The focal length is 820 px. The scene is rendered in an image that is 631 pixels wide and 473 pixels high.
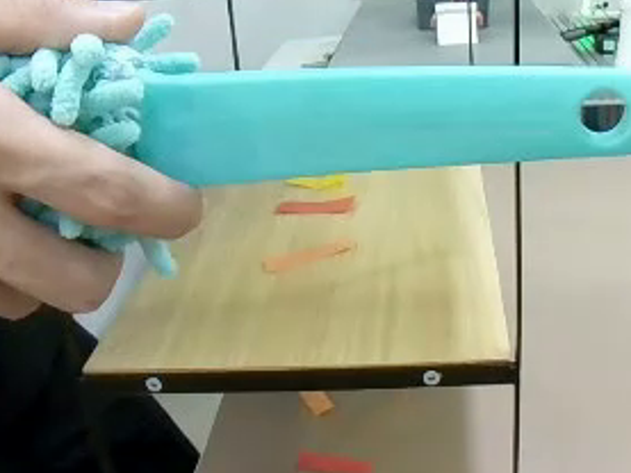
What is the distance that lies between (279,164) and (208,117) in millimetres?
24

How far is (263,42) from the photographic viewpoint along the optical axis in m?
2.905

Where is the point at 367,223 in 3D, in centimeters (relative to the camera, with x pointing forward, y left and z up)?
(49.9, -3.1, 0.8)

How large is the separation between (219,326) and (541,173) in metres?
0.687

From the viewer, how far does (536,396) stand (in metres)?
0.582

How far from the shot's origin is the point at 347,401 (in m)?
0.606

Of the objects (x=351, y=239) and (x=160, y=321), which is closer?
(x=160, y=321)

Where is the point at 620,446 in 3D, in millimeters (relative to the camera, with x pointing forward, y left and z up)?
(517, -205, -142)

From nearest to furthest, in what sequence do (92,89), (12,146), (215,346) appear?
(12,146), (92,89), (215,346)

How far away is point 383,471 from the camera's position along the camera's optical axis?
20.75 inches

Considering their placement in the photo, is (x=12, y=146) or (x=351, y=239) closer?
(x=12, y=146)

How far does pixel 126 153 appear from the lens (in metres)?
0.230

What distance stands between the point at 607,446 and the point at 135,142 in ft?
1.364

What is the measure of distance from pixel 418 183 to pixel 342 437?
7.29 inches

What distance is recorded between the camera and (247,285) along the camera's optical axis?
0.439 meters

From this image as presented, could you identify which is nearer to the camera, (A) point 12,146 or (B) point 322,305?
(A) point 12,146

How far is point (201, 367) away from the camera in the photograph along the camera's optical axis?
37.3cm

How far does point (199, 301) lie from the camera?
16.91 inches

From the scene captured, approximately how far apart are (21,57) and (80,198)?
2.09 inches

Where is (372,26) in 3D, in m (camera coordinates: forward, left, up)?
(2.319, -0.157, 0.608)

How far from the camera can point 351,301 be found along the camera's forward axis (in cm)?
41.5

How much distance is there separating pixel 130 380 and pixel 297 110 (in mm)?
197

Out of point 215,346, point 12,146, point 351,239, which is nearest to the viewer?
point 12,146
